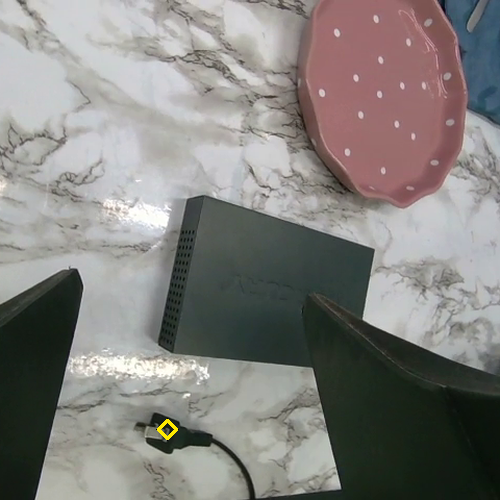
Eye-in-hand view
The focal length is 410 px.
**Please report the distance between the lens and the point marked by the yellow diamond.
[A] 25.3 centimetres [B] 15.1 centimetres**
[A]

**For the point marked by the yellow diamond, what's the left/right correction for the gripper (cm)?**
left: 1.8 centimetres

